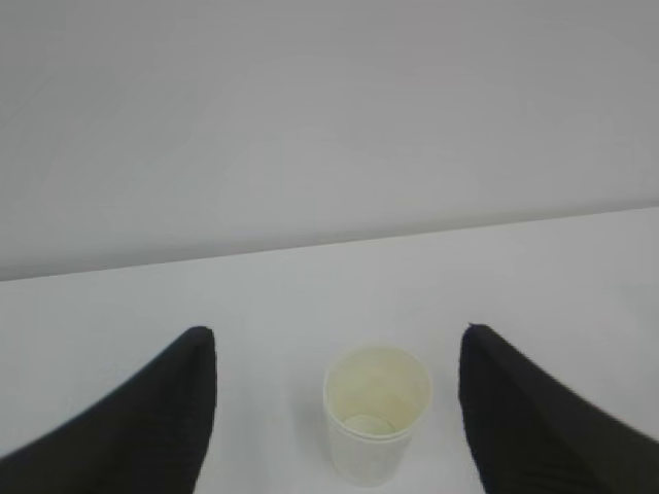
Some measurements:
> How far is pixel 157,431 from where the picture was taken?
8.7 cm
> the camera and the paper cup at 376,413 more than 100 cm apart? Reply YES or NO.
NO
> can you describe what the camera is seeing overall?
a pale cup with a cream-coloured inside sits on a plain white surface, with a plain grey-white wall or panel behind it. two dark gripper fingers reach in from the bottom corners, one on each side of the cup.
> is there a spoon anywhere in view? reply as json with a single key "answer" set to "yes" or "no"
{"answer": "no"}
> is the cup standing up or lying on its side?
standing up
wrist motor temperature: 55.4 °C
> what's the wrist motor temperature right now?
55.4 °C
